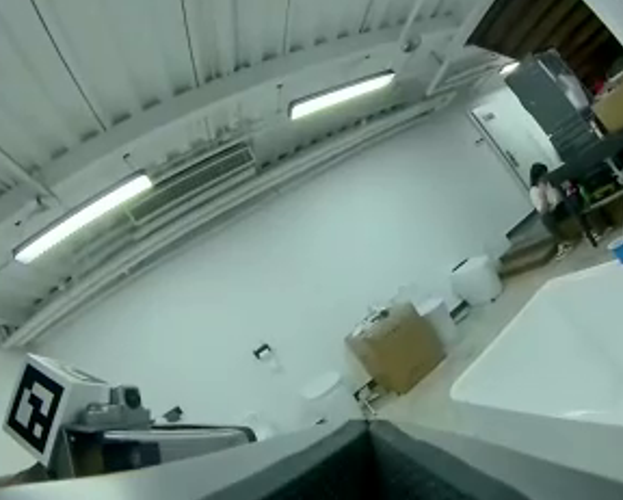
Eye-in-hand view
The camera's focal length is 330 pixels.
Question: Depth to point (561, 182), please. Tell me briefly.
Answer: About 2.44 m.

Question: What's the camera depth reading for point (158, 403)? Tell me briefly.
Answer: 3.07 m.

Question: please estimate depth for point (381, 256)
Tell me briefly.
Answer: The depth is 3.74 m.

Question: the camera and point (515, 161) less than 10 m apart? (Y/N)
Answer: Y

